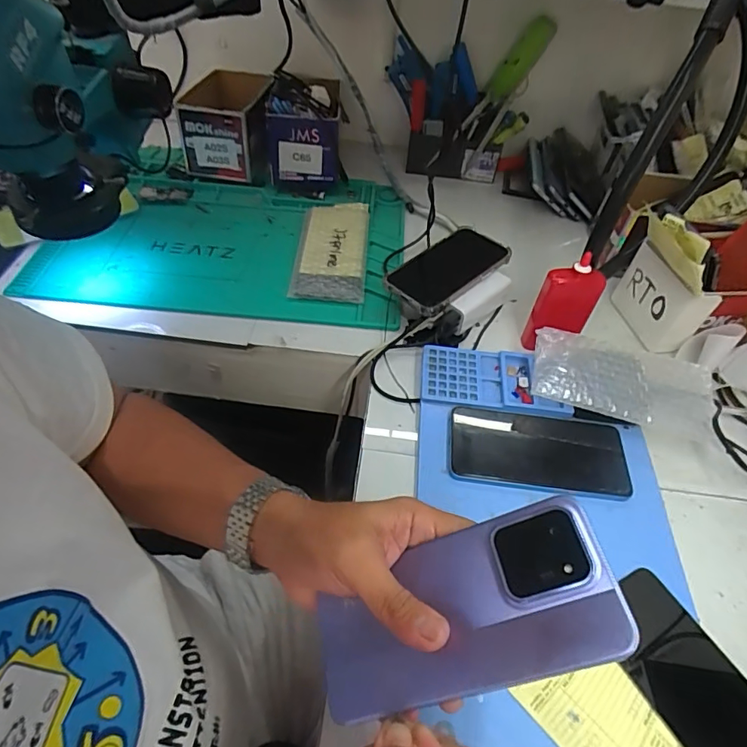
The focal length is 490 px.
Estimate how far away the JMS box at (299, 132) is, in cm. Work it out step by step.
Opposite edges: (303, 79), (304, 193)
True size parallel to the image plane ≈ 16.9 cm
Apparent size = √((304 − 303)² + (193 − 79)²) = 114 px
Distance = focal length × true size ÷ apparent size = 490 × 16.9 ÷ 114 = 72.6 cm
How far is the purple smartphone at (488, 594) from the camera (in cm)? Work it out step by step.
Opposite edges: (323, 658), (620, 587)
True size parallel to the image plane ≈ 16.6 cm
Apparent size = √((620 − 323)² + (658 − 587)²) = 305 px
Distance = focal length × true size ÷ apparent size = 490 × 16.6 ÷ 305 = 26.7 cm
